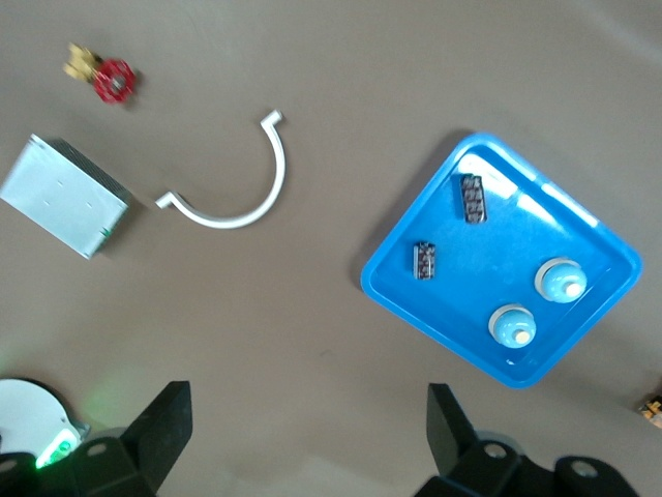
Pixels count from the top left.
Q: Depth reading at the spot at pixel <188, 357>? Use cm. Tell me briefly.
A: Approximately 61.6 cm.
Q: Given the spot at pixel <537, 429> and the spot at pixel <450, 203>, return the one farther from the camera. Answer in a sentence.
A: The spot at pixel <537, 429> is the more distant one.
Q: Estimate depth: the spot at pixel <625, 344>. Use cm. Answer in a sentence.
A: I'd say 62.6 cm.
Q: Quick one: depth of the spot at pixel <43, 214>? Use cm. Answer in a sentence.
A: I'd say 50.4 cm.
Q: Estimate, in the real 3D scene, the distance from the spot at pixel <550, 274> to the spot at pixel <537, 429>. Use cm. Tell me briefly.
A: 29.2 cm or so.
Q: Estimate the distance between the camera and the spot at pixel <328, 367>. Use cm. Tell me briefly.
A: Maybe 62.6 cm.
